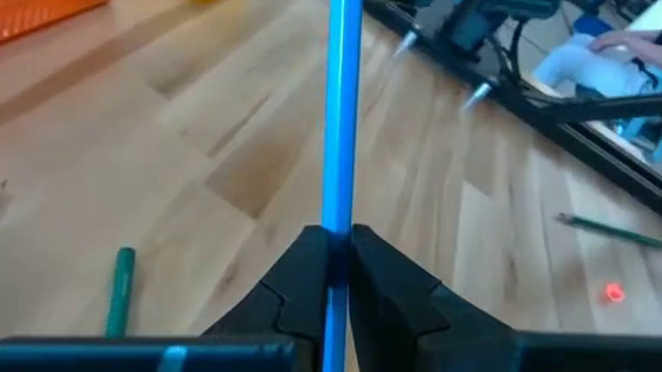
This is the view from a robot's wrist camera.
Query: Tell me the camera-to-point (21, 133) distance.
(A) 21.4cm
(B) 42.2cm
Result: (A)
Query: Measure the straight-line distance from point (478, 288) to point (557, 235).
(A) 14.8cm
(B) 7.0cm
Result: (A)
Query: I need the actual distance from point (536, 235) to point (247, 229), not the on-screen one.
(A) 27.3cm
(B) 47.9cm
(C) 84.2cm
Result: (A)
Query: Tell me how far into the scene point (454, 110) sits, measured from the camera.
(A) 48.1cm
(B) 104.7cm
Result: (A)
